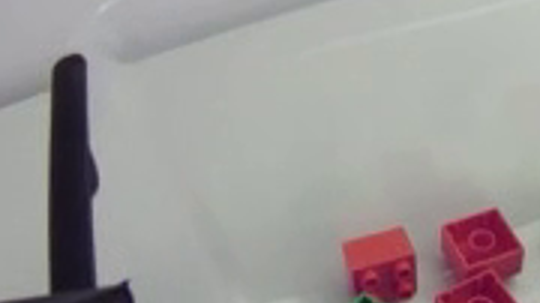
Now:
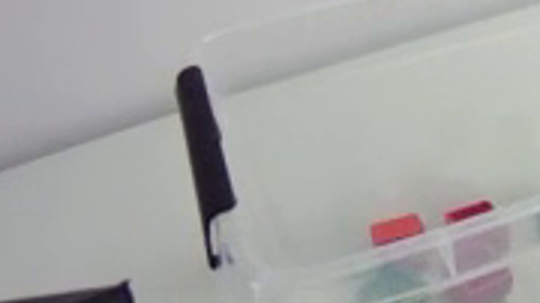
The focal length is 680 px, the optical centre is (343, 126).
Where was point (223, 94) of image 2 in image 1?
[135, 79]
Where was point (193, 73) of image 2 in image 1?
[74, 63]
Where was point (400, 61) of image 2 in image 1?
[389, 29]
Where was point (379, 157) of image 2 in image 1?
[357, 155]
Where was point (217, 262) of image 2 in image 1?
out of view
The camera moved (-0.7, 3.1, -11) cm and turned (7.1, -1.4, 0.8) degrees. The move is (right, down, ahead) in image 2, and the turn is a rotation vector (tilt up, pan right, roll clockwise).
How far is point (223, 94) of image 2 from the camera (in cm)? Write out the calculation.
In image 1: (135, 79)
Lens distortion: too large to triangulate
Depth by eye ≈ 35.7 cm
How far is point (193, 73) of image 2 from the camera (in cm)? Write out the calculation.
In image 1: (74, 63)
Lens distortion: too large to triangulate
Depth by eye ≈ 30.9 cm
